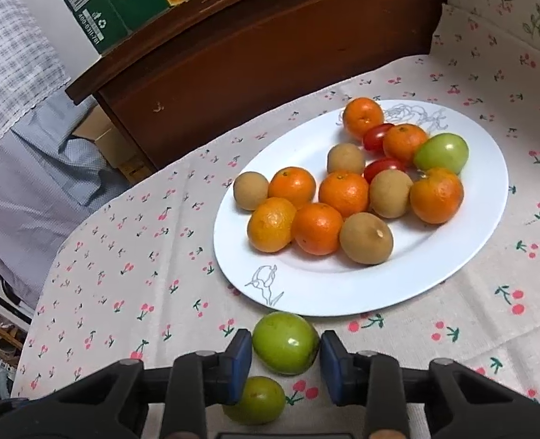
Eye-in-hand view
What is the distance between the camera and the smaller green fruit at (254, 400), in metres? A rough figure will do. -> 0.14 metres
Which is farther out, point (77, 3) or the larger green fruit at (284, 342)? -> Point (77, 3)
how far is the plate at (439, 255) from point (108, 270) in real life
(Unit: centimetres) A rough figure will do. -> 30 centimetres
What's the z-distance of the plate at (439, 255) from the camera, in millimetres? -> 159 millimetres
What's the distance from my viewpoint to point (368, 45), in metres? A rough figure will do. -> 0.35 metres
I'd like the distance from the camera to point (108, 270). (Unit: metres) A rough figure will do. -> 0.32 metres
